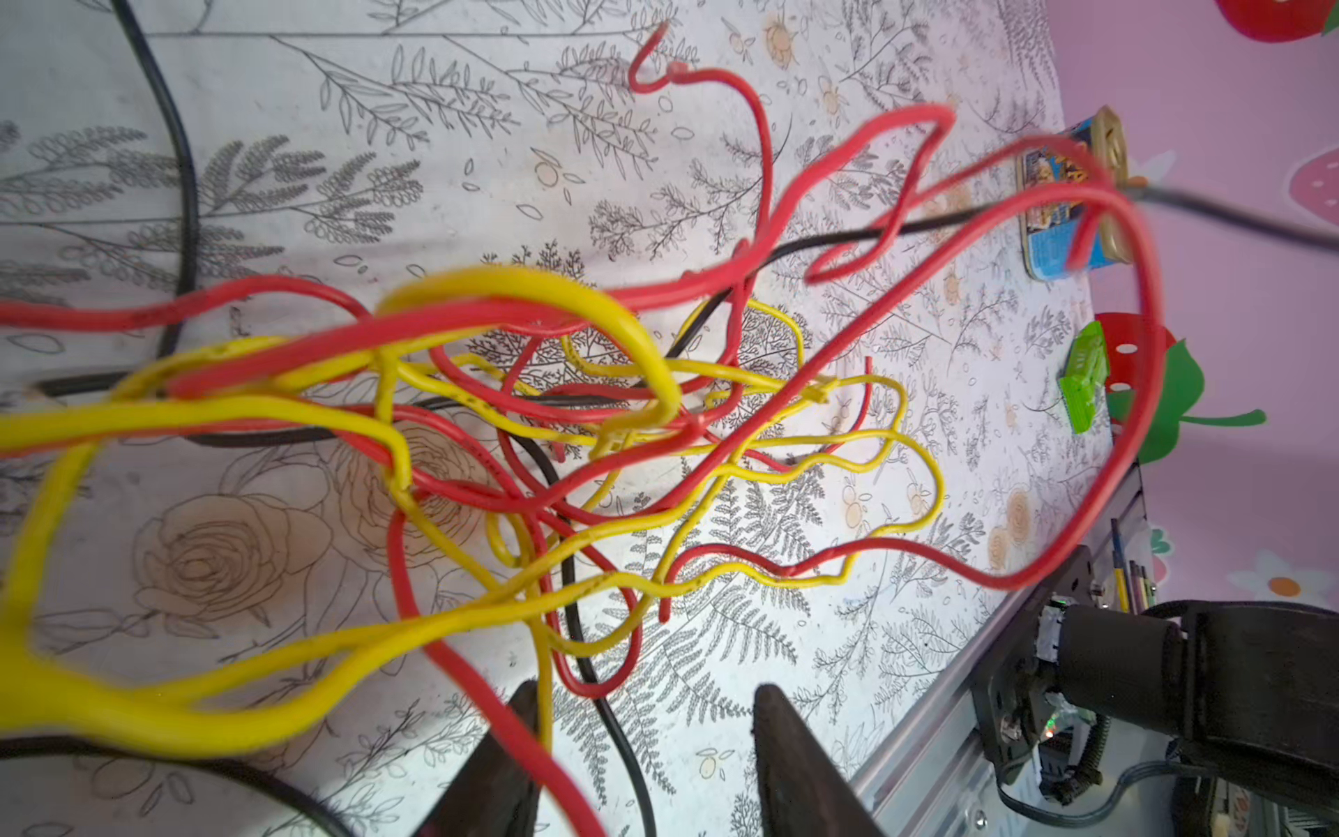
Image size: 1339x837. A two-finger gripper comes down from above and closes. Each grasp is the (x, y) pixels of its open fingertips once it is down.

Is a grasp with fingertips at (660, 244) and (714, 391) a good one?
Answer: No

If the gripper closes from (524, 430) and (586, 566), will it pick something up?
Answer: No

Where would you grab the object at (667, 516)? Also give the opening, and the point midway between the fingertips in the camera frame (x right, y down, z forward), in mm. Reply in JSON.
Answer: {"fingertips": [[687, 346], [742, 481]], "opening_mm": 43, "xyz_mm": [20, -6, 141]}

